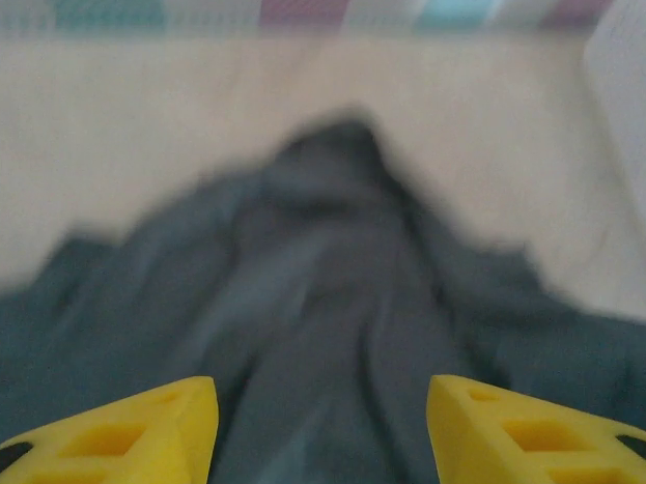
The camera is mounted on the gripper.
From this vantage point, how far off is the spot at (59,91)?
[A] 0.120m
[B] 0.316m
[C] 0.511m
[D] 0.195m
B
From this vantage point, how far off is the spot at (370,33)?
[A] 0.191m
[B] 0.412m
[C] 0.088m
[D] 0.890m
B
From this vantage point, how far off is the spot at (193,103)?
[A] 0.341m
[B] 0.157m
A
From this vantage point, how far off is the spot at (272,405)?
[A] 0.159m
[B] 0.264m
B
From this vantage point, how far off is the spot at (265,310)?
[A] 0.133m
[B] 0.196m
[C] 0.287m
C
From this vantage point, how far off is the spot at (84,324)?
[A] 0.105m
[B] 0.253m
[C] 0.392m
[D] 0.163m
B
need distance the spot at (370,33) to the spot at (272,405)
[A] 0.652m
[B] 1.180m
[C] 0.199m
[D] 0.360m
D
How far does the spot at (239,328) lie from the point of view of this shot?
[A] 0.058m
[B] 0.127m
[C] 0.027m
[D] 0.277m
D
